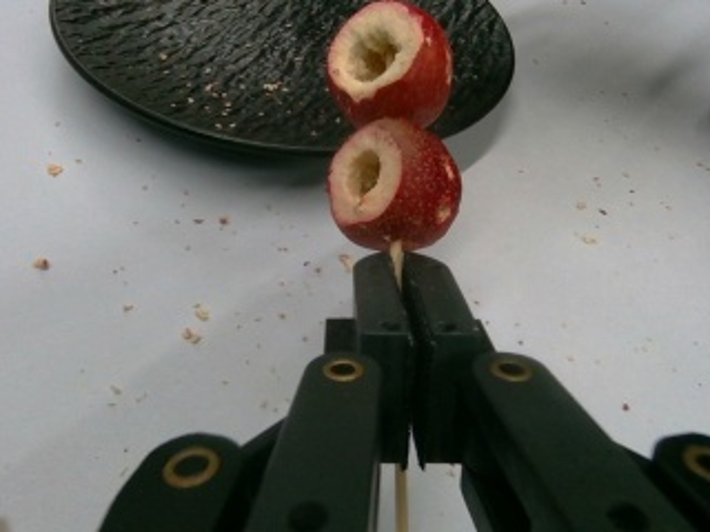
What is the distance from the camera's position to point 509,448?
2.28 inches

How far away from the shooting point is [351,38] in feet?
0.332

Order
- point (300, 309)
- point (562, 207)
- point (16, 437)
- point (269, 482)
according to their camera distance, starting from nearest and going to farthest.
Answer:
1. point (269, 482)
2. point (16, 437)
3. point (300, 309)
4. point (562, 207)

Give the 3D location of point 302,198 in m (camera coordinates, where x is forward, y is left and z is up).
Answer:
(0.183, 0.020, 0.026)

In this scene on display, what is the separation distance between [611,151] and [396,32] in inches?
7.05

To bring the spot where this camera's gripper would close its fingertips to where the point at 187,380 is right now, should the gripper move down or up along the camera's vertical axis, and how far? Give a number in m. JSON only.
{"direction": "down", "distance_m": 0.025}

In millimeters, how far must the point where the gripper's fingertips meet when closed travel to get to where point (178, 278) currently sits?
76

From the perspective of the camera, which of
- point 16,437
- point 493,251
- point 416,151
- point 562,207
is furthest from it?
point 562,207

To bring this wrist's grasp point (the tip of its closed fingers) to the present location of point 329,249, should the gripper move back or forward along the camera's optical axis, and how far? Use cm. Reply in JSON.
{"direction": "forward", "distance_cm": 5.7}

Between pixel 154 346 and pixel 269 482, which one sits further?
pixel 154 346

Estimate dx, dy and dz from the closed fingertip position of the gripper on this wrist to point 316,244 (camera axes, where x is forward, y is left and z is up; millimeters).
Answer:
(57, 21, 15)

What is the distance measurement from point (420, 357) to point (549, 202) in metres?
0.148

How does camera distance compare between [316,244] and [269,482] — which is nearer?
[269,482]

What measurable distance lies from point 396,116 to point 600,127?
18.8 centimetres

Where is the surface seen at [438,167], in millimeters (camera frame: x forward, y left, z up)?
(87, -15, 18)

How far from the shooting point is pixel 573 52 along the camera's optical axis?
0.287 m

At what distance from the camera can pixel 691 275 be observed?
191 mm

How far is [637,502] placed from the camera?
4.7cm

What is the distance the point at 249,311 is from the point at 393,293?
0.075 meters

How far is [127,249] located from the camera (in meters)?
0.157

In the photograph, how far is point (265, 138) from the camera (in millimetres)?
166

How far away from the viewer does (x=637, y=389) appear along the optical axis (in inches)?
6.15

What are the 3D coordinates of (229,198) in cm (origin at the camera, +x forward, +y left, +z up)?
(17.7, 4.6, 2.5)

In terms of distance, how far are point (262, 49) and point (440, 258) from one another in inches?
5.09

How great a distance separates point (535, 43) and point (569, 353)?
0.680ft

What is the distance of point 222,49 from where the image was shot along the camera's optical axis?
21.5 cm

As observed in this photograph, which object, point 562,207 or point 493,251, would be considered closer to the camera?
point 493,251
